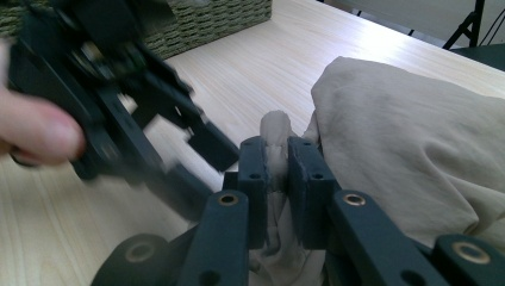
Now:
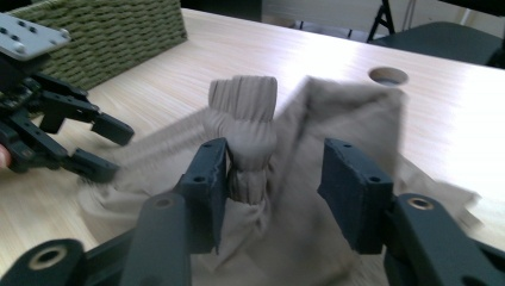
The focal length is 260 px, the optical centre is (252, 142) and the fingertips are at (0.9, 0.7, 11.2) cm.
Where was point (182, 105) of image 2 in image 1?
[271, 101]
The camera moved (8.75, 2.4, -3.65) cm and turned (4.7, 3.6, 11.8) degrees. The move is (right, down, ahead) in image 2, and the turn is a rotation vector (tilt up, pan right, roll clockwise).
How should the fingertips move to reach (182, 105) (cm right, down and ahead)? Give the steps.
Match in image 1: (271, 101)
Lens distortion: small
Corrected for the turn = (271, 101) rotated by (-4.7, -3.6, -11.8) degrees = (248, 121)
Disparity in x = 248 - 182 = 66 px
Pixels from centre = 248 - 252 = -4 px
Depth = (focal length · move right - pixels from centre · move ahead) / disparity = (260 · 8.75 - (-4) · (-3.65)) / 66 = (2275 - 14.6) / 66 = 2260.4 / 66 = 34.2 cm
Right of the camera = (x - centre x) · depth / focal length = (182 - 252) · 34.2 / 260 = -9.2 cm
Down from the camera = (y - centre y) · depth / focal length = (105 - 142) · 34.2 / 260 = -4.9 cm
From the fingertips = (right, down, depth) - fingertips = (-9.2, -4.9, 34.2) - (0.9, 0.7, 11.2) = (-10.1, -5.6, 23.0) cm
Between the fingers? no
